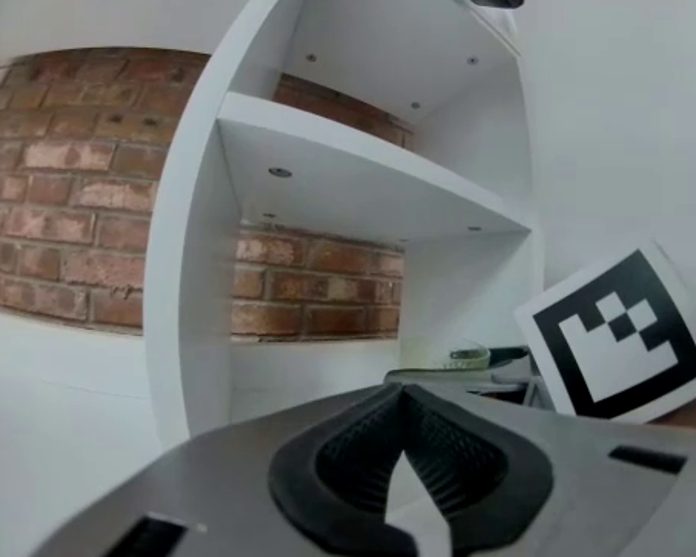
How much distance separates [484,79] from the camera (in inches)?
8.69

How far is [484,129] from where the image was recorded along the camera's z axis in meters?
0.24

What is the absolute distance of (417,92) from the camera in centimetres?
29.0

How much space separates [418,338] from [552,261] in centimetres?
39.3

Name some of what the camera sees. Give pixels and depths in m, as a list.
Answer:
- white shelf (360,168): 0.111 m

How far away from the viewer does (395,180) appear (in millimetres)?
119

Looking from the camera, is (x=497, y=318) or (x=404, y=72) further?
(x=404, y=72)

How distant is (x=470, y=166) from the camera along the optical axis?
25.9 centimetres

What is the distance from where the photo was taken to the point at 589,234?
32.1 cm

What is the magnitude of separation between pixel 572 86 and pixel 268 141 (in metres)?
0.79

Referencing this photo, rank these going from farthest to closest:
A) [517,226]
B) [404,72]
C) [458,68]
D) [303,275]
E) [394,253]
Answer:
[394,253]
[303,275]
[404,72]
[458,68]
[517,226]

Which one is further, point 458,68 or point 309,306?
point 309,306

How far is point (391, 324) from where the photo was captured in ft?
1.48

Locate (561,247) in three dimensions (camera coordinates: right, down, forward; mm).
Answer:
(477, -72, 382)

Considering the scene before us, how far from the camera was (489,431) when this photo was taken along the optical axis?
5.6cm

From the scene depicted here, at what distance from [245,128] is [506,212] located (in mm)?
173

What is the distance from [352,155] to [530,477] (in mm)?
129

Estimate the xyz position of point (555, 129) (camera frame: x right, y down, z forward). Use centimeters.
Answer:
(51.4, -40.1, 38.3)
